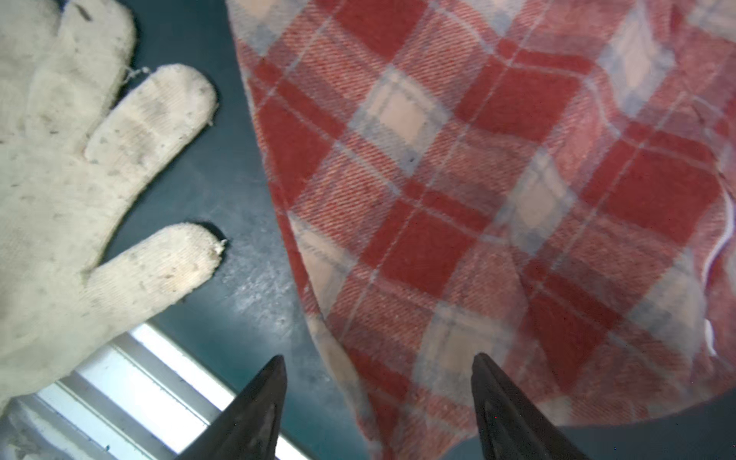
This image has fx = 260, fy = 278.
Input: Distance, please: fingertips to the cloth located at [496, 147]. Report lengths in m.
Output: 0.127 m
